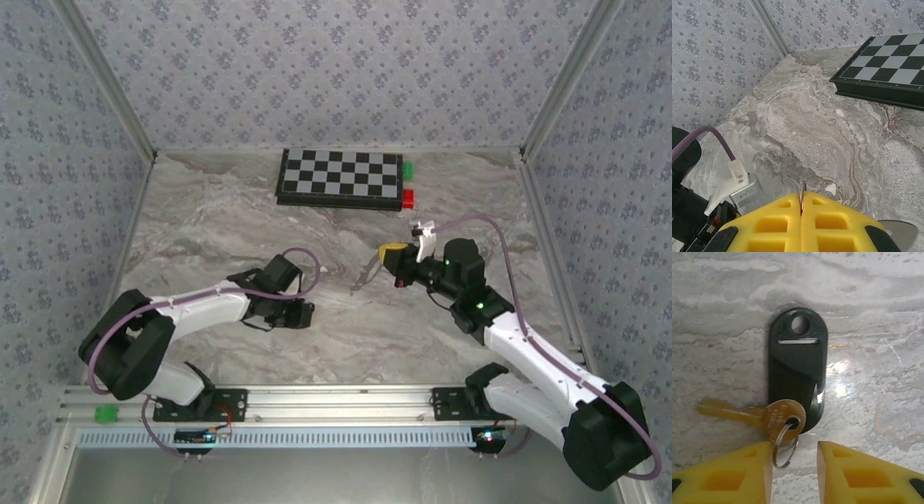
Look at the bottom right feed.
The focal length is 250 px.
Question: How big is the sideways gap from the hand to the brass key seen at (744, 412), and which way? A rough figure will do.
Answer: 0.02 m to the left

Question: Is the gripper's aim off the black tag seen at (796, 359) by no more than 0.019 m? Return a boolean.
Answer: false

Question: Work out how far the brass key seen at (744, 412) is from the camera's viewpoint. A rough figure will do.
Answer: 0.09 m

